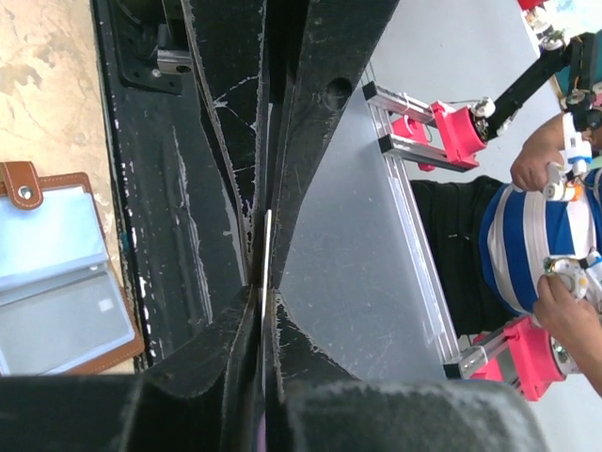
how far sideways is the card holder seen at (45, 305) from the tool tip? 6.4 inches left
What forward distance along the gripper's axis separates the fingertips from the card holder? about 2.8 inches
